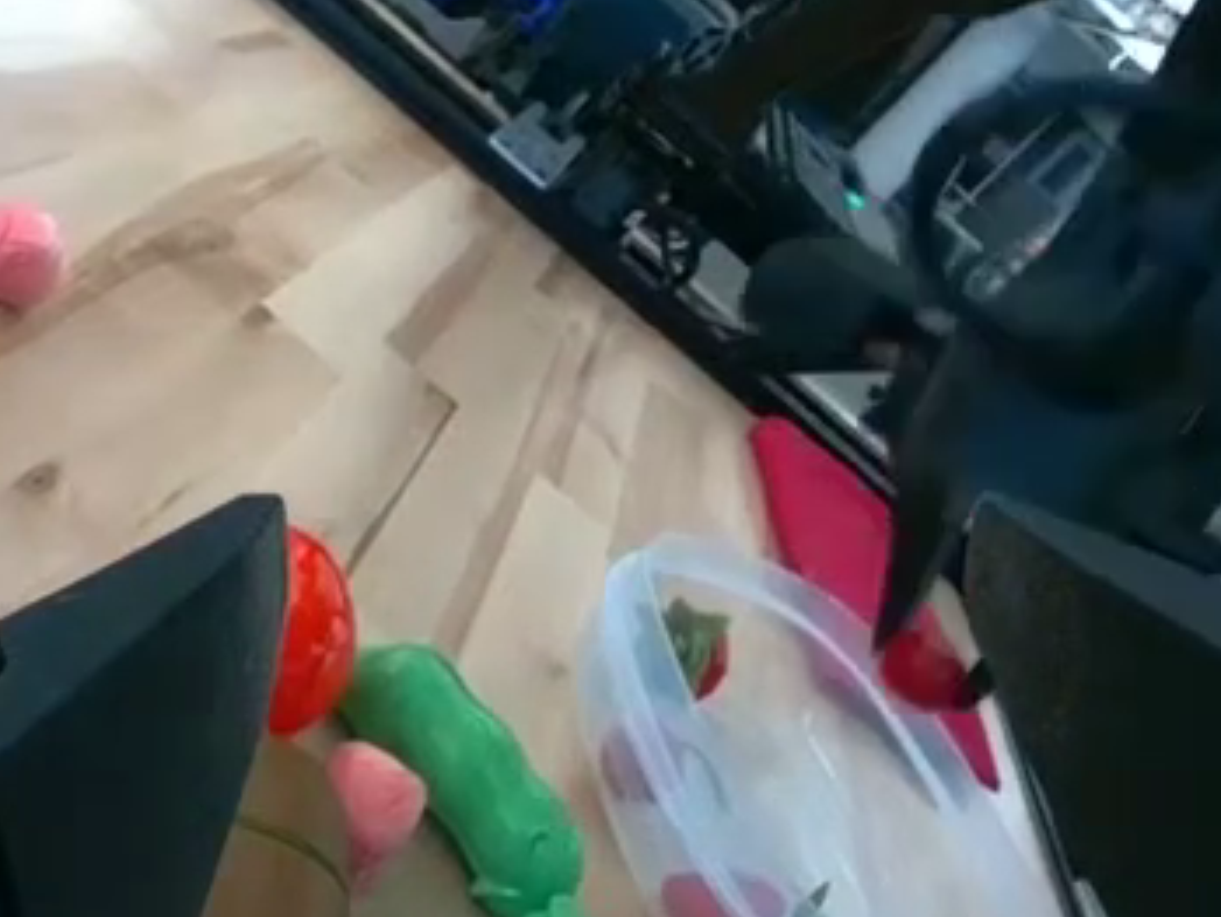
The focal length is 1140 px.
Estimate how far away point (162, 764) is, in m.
0.08
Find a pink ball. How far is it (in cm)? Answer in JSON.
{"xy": [5, 260], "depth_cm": 36.3}
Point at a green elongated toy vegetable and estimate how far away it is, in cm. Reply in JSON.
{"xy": [418, 715], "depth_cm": 32.4}
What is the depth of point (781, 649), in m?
0.54
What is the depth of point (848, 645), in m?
0.55
